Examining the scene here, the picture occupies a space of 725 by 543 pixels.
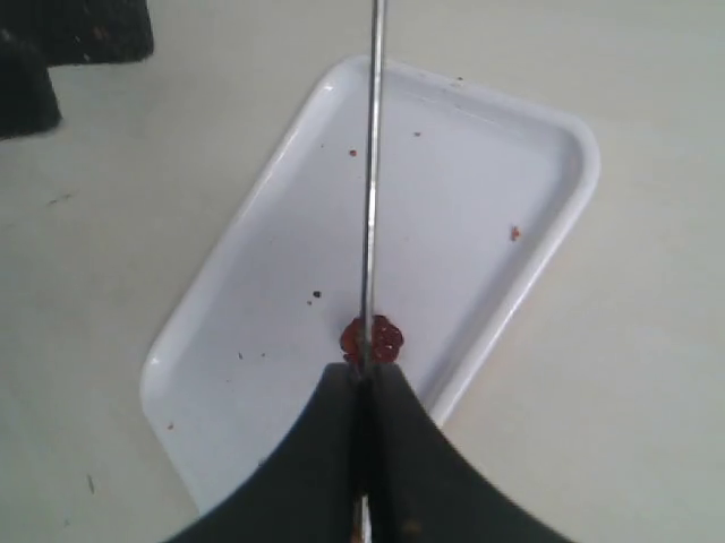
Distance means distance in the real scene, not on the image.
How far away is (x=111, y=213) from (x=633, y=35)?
1.341ft

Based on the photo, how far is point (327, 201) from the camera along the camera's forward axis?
0.32 metres

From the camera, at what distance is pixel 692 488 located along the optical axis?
0.18 m

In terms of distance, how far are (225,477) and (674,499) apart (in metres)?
0.21

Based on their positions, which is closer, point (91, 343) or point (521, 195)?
point (521, 195)

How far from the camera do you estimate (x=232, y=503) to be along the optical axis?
0.225 ft

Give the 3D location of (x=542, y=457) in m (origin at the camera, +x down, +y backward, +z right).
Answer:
(0.077, -0.208, 0.067)

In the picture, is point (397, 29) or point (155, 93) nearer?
point (397, 29)

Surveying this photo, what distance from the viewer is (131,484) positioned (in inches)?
13.53

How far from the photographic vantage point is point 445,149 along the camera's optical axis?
28.0cm

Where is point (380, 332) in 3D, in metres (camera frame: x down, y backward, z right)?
(0.037, -0.249, 0.009)

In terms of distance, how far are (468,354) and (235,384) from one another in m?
0.15

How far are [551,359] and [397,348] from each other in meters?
0.07

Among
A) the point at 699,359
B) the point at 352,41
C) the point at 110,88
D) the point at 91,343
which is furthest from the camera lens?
the point at 110,88

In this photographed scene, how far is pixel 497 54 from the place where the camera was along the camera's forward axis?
0.28 m

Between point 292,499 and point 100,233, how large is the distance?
1.517 ft

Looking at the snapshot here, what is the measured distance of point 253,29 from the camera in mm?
436

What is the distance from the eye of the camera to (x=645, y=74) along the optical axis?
0.764 ft

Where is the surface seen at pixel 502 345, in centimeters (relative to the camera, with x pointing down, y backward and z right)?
(4.0, -23.1, 5.8)

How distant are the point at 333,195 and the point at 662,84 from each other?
0.552ft

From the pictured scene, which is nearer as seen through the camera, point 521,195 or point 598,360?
point 598,360

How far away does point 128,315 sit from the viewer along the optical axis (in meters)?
0.41

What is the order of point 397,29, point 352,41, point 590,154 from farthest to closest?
point 352,41
point 397,29
point 590,154
